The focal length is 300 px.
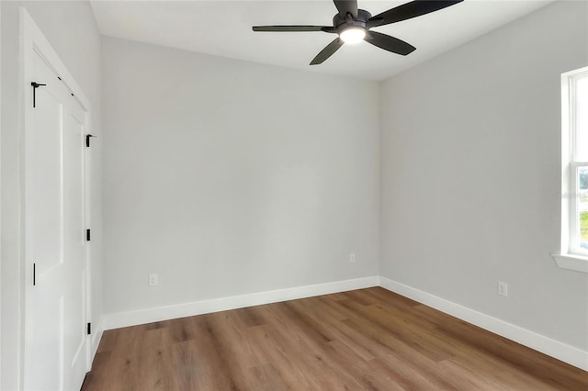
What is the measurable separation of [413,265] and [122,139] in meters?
3.58

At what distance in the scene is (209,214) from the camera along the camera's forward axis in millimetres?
3307

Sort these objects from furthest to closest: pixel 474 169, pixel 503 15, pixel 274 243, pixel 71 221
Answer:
pixel 274 243 → pixel 474 169 → pixel 503 15 → pixel 71 221

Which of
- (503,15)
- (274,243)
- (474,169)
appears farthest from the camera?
(274,243)

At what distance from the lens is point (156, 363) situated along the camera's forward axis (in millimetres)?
2328

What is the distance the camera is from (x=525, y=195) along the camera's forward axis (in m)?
2.61

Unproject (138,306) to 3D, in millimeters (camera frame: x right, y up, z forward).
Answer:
(-1574, -1119, 3021)

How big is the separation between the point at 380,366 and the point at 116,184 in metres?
2.87

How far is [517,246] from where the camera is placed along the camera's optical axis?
2660 mm

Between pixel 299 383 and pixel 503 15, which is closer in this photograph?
pixel 299 383

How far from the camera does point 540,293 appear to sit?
249 cm

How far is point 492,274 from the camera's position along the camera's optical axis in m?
2.85

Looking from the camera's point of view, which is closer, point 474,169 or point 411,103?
point 474,169

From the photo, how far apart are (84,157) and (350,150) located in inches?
119

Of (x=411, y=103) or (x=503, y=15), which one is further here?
(x=411, y=103)

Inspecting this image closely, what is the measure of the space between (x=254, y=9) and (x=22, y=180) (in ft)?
6.96

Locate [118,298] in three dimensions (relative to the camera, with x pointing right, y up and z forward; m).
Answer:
(-1.73, -1.02, 2.95)

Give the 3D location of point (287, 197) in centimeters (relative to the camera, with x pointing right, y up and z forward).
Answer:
(-9, -3, 371)

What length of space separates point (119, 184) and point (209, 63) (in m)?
1.61

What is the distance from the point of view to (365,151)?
4195 millimetres

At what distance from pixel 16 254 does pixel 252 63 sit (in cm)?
307

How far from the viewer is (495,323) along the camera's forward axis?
280cm

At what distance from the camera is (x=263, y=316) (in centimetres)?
321
